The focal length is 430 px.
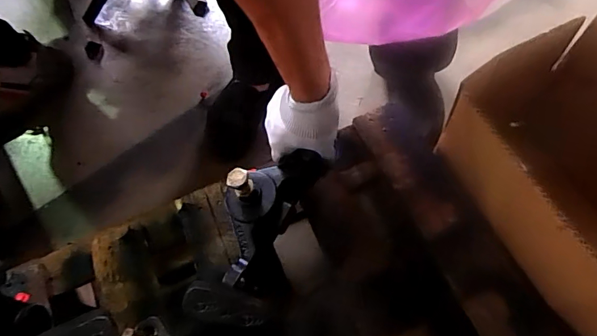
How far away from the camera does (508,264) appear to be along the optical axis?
0.568m

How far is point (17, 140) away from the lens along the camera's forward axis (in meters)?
0.812

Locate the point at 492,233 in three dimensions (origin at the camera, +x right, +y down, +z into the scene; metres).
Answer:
(0.257, 0.086, 0.580)

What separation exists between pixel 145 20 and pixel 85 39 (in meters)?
0.134

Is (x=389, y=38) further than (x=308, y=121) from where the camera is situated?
Yes

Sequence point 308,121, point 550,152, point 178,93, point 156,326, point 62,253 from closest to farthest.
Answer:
point 308,121 < point 156,326 < point 62,253 < point 550,152 < point 178,93

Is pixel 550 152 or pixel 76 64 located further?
pixel 76 64

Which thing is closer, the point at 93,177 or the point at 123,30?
the point at 93,177

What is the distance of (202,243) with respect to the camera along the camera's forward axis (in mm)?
601

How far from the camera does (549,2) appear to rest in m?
0.914

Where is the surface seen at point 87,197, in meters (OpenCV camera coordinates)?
(-0.381, 0.053, 0.756)

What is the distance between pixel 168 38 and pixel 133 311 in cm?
58.7

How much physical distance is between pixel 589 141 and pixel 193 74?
0.708m

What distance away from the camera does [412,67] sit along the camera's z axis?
0.763 m

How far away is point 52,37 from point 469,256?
3.060 feet

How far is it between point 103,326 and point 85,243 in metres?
0.276

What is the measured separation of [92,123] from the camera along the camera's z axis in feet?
2.708

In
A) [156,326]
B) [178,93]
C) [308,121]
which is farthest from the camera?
[178,93]

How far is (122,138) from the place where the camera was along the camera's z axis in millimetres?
823

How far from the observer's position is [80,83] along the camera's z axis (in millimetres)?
864

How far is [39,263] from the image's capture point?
0.592 m

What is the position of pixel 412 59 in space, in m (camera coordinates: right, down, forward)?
(0.207, -0.200, 0.782)

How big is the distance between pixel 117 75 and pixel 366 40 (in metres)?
0.539
